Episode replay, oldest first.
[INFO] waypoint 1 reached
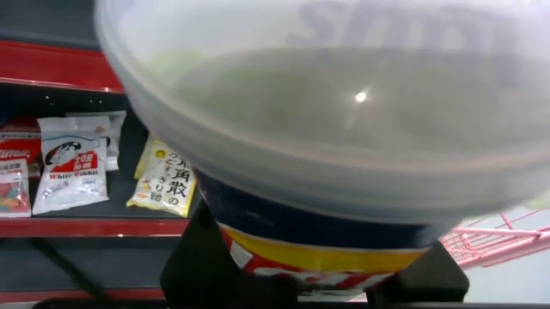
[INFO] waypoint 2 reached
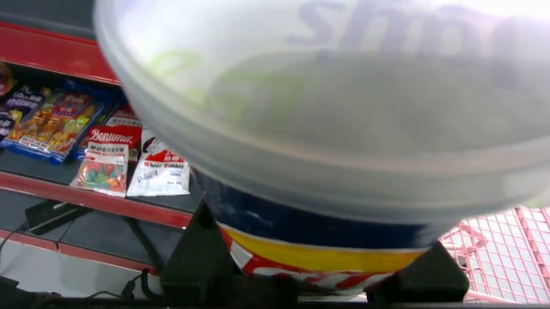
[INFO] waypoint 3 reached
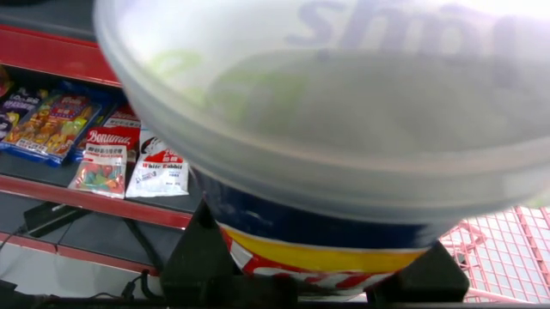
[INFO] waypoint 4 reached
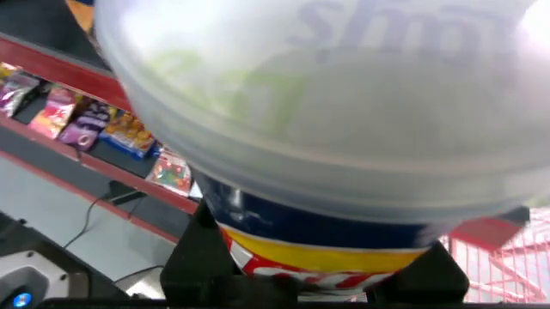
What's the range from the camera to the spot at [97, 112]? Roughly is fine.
Around 85 centimeters

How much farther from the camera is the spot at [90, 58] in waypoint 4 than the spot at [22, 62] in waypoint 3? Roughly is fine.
9 centimeters

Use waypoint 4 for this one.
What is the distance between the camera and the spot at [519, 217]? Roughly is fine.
Around 27 centimeters

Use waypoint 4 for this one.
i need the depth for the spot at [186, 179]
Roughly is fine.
Around 74 centimeters

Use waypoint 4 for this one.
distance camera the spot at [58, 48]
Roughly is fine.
Around 40 centimeters

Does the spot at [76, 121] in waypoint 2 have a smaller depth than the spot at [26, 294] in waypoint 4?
No

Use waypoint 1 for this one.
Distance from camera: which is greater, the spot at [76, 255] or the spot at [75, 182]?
The spot at [76, 255]

